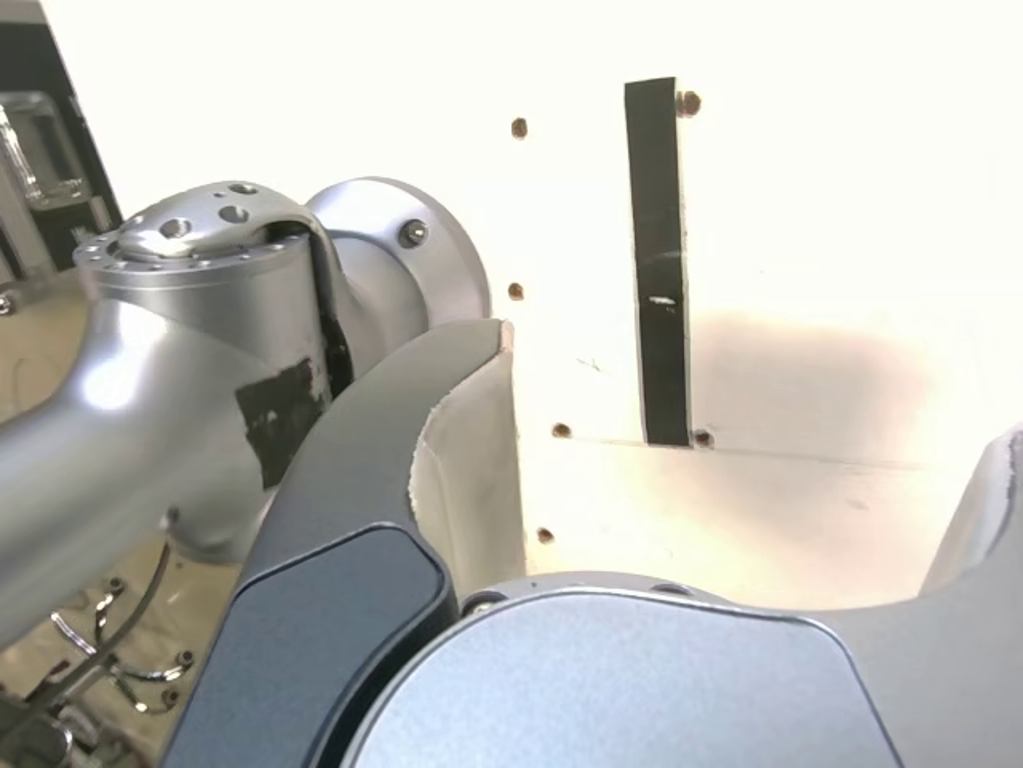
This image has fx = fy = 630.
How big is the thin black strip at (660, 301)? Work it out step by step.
Real span: about 14.8 cm
Endpoints: (649, 81), (668, 444)
Apparent span = sqrt((668 - 649)^2 + (444 - 81)^2) = 363 px
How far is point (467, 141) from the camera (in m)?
0.252
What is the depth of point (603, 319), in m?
0.265
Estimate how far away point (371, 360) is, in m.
0.234
